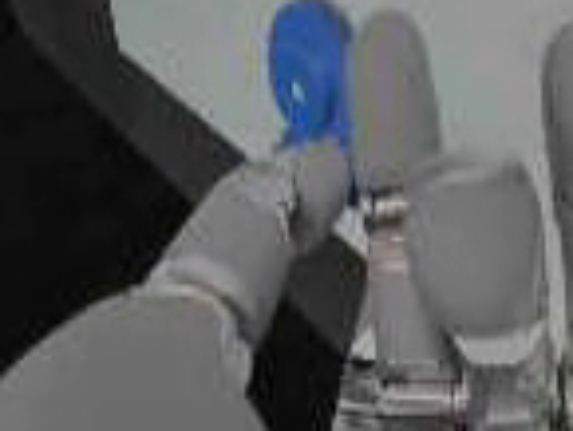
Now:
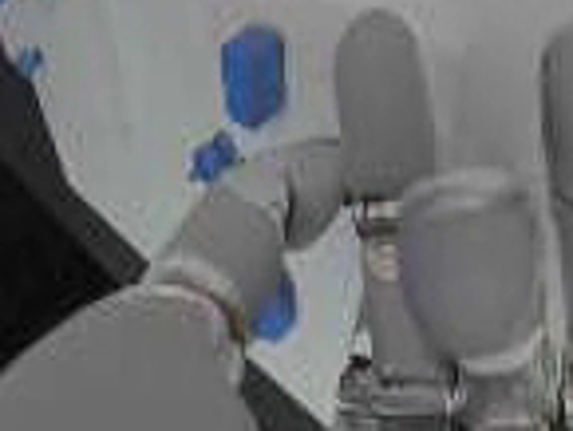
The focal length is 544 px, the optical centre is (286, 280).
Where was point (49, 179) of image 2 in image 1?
[94, 47]
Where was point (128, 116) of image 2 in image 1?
out of view
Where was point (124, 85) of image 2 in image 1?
out of view
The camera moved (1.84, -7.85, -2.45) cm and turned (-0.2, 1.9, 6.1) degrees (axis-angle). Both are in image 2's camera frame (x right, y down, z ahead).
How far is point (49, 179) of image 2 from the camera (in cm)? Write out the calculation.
Same point in image 1: (94, 47)
Lens distortion: too large to triangulate
Depth ≈ 53.4 cm
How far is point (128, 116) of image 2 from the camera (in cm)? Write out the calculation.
Same point in image 1: out of view, so can't triangulate
Depth ≈ 28.9 cm
